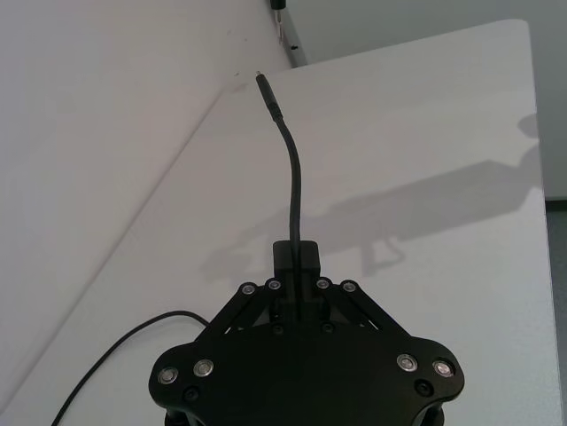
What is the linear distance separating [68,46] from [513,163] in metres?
0.59

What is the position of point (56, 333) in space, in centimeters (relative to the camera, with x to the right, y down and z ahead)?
(-29.1, 15.2, 44.3)

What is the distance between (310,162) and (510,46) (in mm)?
354

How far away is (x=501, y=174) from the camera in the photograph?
1.168ft

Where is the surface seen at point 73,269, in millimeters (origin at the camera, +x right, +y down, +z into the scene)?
(-286, 75, 471)

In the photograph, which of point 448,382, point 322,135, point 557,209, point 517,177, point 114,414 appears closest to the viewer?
point 448,382

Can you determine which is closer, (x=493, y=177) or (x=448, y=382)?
(x=448, y=382)

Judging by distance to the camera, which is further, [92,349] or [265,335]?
[92,349]

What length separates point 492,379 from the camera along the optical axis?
0.24 meters

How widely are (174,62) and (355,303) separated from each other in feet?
2.26

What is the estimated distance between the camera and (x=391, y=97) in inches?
20.70

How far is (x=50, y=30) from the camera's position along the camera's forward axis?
47.0cm

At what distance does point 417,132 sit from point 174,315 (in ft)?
1.20

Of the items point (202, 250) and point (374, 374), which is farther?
point (202, 250)

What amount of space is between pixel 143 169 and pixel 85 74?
16.7 cm

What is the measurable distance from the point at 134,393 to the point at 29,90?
39.2cm

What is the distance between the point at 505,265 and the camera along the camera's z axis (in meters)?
0.29

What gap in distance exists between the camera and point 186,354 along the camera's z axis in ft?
0.35

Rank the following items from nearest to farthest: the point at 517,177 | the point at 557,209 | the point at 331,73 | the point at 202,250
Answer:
the point at 517,177
the point at 202,250
the point at 331,73
the point at 557,209

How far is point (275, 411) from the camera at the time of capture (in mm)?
91

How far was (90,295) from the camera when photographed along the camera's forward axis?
0.44 meters

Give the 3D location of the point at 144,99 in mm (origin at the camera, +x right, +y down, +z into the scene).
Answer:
(-245, -204, 617)

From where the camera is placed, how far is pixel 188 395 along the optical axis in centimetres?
9.8
